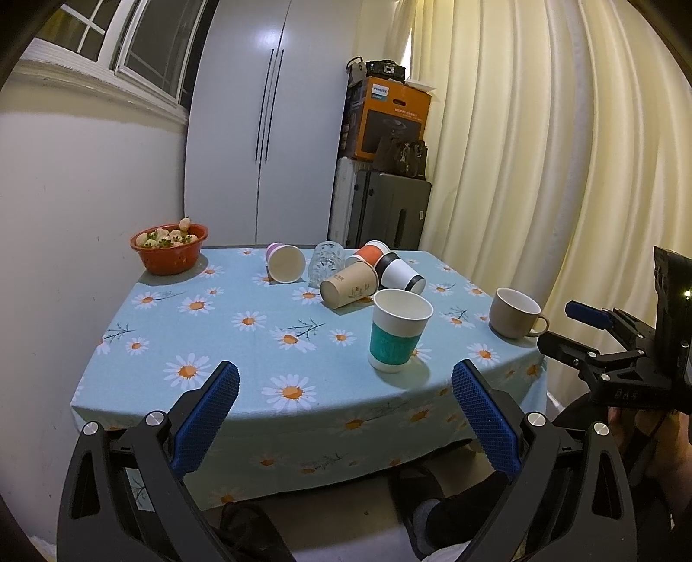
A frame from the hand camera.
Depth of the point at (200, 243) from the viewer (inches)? approximately 19.6 in
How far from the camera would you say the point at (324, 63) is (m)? approximately 1.289 m
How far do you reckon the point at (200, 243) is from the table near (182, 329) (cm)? approximately 22.9 cm
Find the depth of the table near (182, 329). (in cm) approximately 34.2 cm
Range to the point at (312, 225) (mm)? approximately 1844 mm
